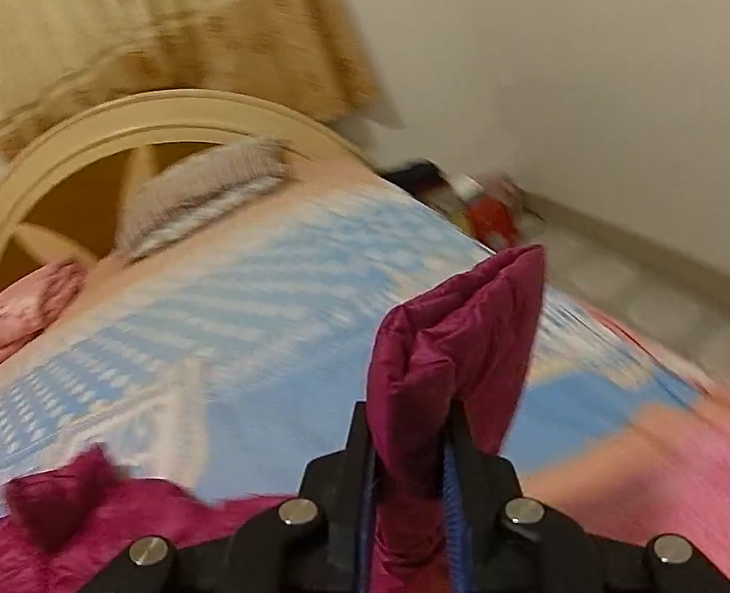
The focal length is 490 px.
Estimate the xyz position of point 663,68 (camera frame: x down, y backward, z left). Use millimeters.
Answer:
(-518, -869, -664)

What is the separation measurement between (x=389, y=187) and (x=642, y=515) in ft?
3.244

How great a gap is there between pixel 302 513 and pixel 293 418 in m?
0.434

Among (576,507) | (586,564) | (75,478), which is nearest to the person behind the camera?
(586,564)

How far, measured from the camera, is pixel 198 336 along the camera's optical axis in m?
0.766

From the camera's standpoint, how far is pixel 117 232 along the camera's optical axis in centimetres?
164.2

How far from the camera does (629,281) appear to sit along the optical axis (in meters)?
1.436

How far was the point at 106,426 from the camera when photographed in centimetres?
62.7

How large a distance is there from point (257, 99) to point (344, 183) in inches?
23.53

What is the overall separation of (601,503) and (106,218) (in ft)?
5.850

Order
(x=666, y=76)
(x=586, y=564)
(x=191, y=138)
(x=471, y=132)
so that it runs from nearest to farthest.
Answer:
1. (x=586, y=564)
2. (x=666, y=76)
3. (x=191, y=138)
4. (x=471, y=132)

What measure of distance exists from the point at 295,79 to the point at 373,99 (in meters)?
0.297

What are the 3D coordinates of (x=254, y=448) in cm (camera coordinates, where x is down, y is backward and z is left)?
(15.5, -47.8, 11.4)

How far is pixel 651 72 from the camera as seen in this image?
91.2 centimetres

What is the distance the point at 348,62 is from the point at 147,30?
0.739 metres

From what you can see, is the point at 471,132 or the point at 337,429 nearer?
the point at 337,429

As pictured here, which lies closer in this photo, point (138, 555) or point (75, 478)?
point (138, 555)

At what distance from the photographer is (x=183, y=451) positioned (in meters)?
0.513

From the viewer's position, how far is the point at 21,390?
2.949 ft

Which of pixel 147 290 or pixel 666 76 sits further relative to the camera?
pixel 147 290

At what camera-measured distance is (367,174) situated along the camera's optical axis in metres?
1.359

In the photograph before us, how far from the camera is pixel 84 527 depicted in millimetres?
405

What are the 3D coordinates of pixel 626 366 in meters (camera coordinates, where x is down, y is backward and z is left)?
(0.062, -0.383, -0.228)
